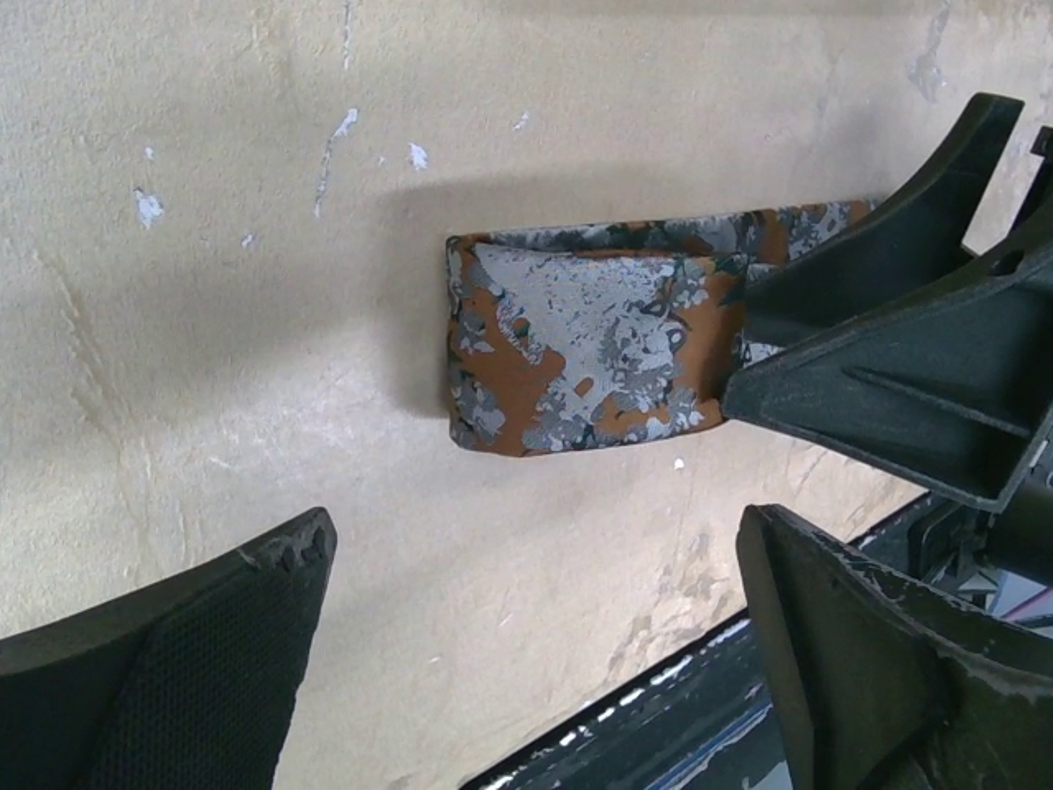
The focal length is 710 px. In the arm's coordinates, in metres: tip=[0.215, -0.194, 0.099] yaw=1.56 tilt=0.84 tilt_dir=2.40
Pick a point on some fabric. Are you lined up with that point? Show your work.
Fabric: pixel (598, 346)
Spot straight below the gripper: (386, 425)
Offset right in the image ≈ 0.052 m
Offset up in the image ≈ 0.026 m
Image right, in the arm's axes = (cos(yaw), sin(yaw)) = (cos(1.56), sin(1.56)) = (0.011, 1.000)
Image up, in the arm's axes = (-sin(yaw), cos(yaw)) = (-1.000, 0.011)
Move = offset right × image right + offset up × image up = 0.052 × (0.011, 1.000) + 0.026 × (-1.000, 0.011) = (-0.025, 0.052) m
New position = tip + move = (0.215, -0.194) + (-0.025, 0.052) = (0.190, -0.142) m
Distance to move = √((-0.025)² + 0.052²) = 0.058 m
Lined up (within 0.02 m)? 0.058 ≥ 0.02, so no
